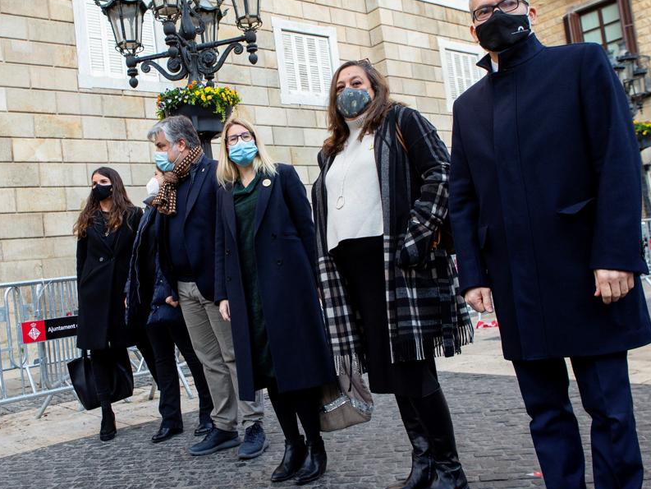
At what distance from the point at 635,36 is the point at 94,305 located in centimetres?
2495

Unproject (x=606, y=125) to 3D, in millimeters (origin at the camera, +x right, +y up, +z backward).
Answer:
(894, 381, -2344)

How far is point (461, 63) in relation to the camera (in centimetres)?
1654

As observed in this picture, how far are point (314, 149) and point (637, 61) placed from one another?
12614 mm

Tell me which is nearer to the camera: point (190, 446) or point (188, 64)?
point (190, 446)

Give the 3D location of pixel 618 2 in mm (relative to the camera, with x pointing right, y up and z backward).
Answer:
(10231, 8493, -25750)

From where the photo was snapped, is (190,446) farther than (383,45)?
No

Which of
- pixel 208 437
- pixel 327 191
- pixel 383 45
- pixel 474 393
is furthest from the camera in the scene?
pixel 383 45

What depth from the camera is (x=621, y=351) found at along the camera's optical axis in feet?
7.65

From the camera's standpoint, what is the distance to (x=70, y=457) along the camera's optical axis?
15.0 feet

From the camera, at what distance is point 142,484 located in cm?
379

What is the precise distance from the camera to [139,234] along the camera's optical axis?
484 centimetres

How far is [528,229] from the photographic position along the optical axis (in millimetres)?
2425

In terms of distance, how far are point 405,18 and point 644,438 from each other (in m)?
13.0

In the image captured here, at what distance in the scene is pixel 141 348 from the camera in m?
5.43

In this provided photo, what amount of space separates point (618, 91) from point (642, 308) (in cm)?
70

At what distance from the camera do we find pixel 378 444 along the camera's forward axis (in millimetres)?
4176

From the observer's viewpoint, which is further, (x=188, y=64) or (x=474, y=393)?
(x=188, y=64)

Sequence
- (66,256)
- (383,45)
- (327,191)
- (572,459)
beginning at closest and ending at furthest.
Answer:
(572,459) < (327,191) < (66,256) < (383,45)

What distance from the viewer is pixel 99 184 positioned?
5.19 metres

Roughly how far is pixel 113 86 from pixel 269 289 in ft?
27.7

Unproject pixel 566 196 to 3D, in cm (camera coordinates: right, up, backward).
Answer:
(78, 16, -238)

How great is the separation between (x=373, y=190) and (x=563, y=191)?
0.97 meters
